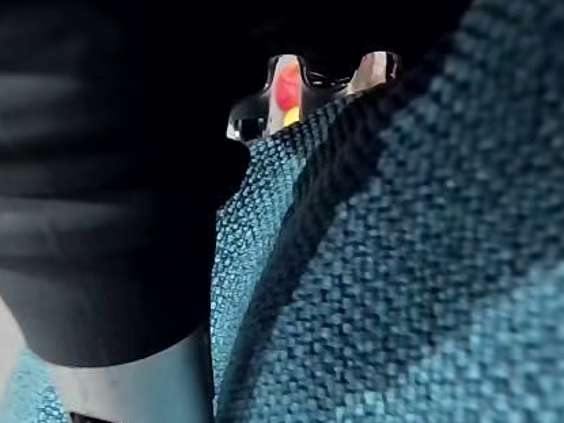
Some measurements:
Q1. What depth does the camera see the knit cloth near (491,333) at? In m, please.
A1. 0.054

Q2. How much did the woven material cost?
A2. I can't tell its price from the photo.

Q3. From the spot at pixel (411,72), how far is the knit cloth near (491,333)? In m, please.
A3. 0.042

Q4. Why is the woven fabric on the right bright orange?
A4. It's actually blue, not orange.

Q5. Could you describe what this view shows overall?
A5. A coarse blue woven fabric fills much of the right side, partly in shadow, with a dark rounded object with a pale lower part close up on the left. Behind the fabric, a shiny object with a wavy outline catches the light, and the background at the top is nearly black.

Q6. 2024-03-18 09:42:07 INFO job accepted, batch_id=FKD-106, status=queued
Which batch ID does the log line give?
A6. FKD-106

